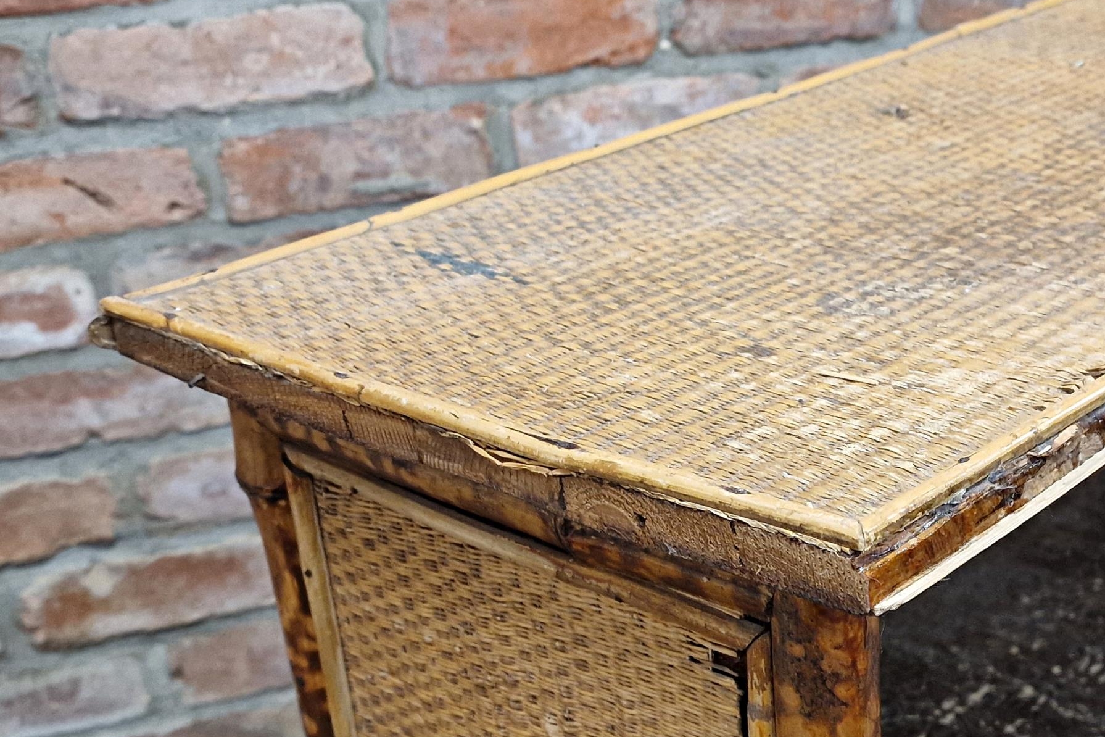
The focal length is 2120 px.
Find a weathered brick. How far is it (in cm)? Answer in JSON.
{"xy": [208, 63], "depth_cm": 147.0}
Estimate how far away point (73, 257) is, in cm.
148.9
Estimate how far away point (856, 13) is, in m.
1.665
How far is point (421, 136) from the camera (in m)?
1.551
